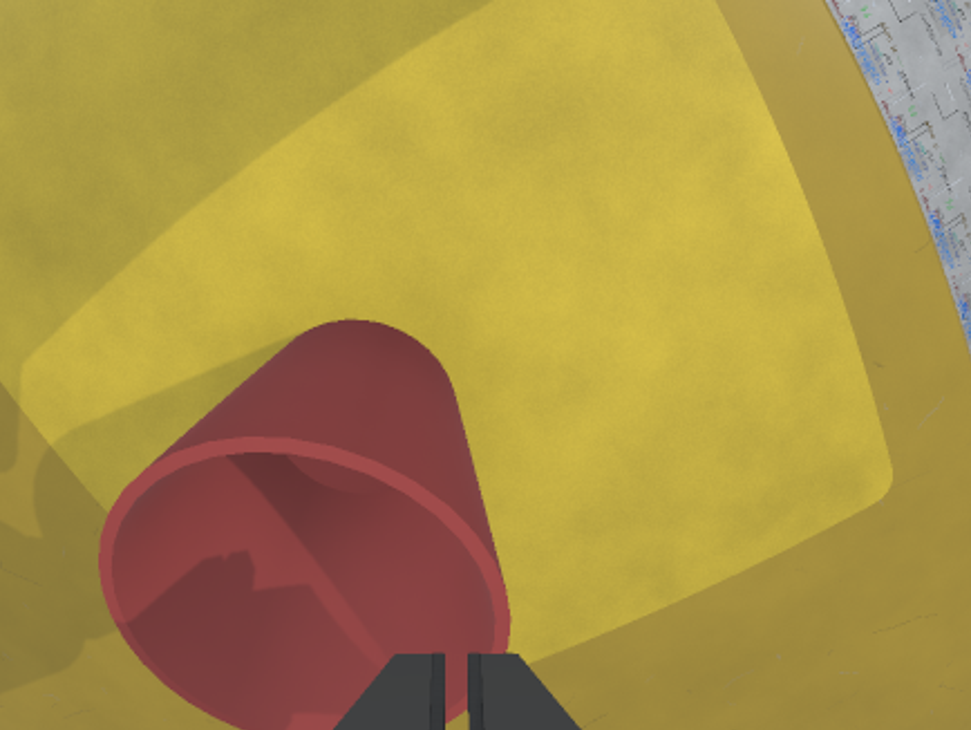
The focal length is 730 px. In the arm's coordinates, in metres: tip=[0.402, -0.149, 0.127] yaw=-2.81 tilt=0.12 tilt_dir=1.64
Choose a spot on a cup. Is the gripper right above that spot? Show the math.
Cup: at (307, 540)
Spot straight below the gripper: (461, 526)
Offset right in the picture ≈ -0.046 m
Offset up in the picture ≈ -0.047 m
Picture right, in the arm's axes = (cos(yaw), sin(yaw)) = (cos(-2.81), sin(-2.81)) = (-0.946, -0.326)
Picture up, in the arm's axes = (-sin(yaw), cos(yaw)) = (0.326, -0.946)
Move = offset right × picture right + offset up × picture up = -0.046 × (-0.946, -0.326) + (-0.047) × (0.326, -0.946) = (0.028, 0.059) m
Goal = tip + move = (0.402, -0.149) + (0.028, 0.059) = (0.430, -0.090) m
Length of the move = √(0.028² + 0.059²) = 0.065 m
Lined up (within 0.02 m)? 0.065 ≥ 0.02, so no
